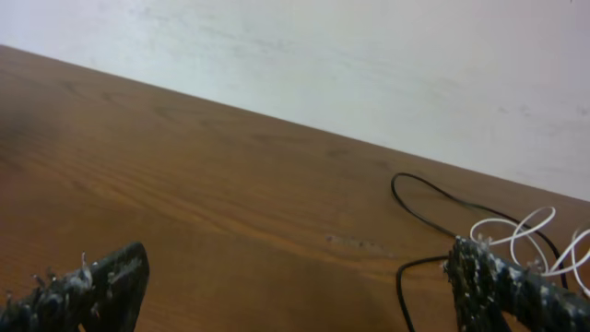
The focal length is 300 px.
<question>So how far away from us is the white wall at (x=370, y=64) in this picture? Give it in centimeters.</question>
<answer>54.3</answer>
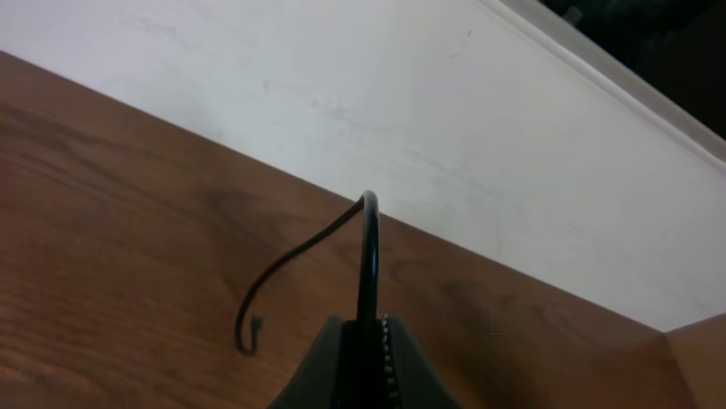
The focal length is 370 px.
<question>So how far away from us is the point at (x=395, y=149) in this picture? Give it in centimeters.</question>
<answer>54.7</answer>
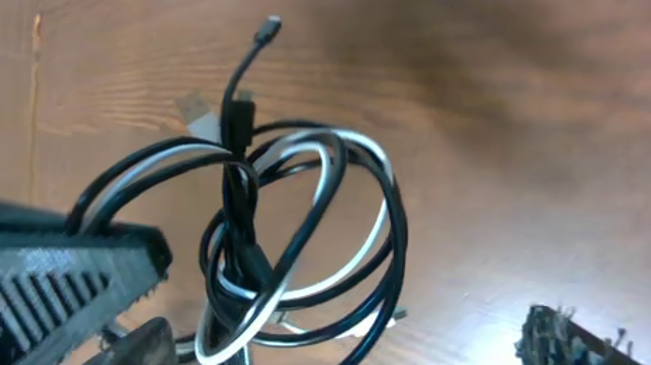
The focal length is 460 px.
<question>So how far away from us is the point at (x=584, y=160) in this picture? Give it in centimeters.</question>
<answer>25.5</answer>
